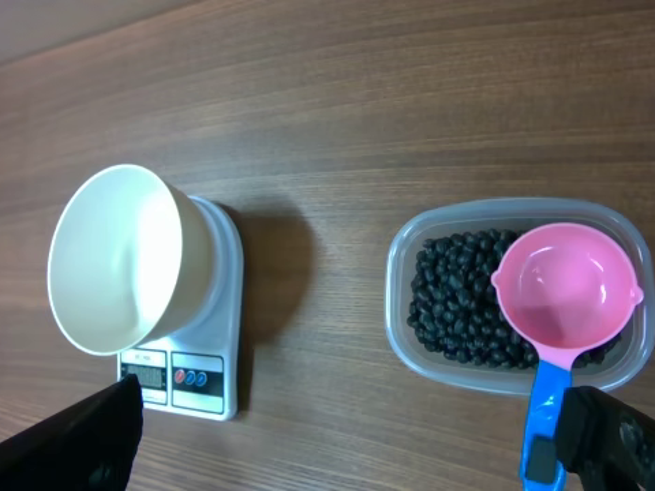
Q1. Given 0.6 meters, is the black beans near 450,307 nearer the camera than that?
(1) Yes
(2) No
A1. 1

Q2. Tell me the distance from the viewpoint to the pink scoop near 566,285.
(1) 0.432 meters
(2) 0.153 meters
(3) 0.257 meters
A2. 3

Q3. The spot at pixel 34,446 further away than the scale near 205,375?
(1) Yes
(2) No
A3. 2

Q4. Please tell me the depth of the spot at pixel 291,160 as seen from the camera.
(1) 0.217 meters
(2) 0.448 meters
A4. 2

Q5. How much is the distance from the scale near 205,375 to the pink scoop near 566,285?
(1) 0.587 meters
(2) 0.331 meters
A5. 2

Q6. Compared with the spot at pixel 581,333, is the spot at pixel 66,89 farther from the camera?
(1) Yes
(2) No
A6. 1

Q7. What's the camera's distance to the spot at pixel 457,186?
(1) 0.200 meters
(2) 0.366 meters
(3) 0.109 meters
(4) 0.672 meters
A7. 2

Q8. 0.6 meters — is the spot at pixel 577,89 closer than that to the camera?
(1) Yes
(2) No
A8. 1

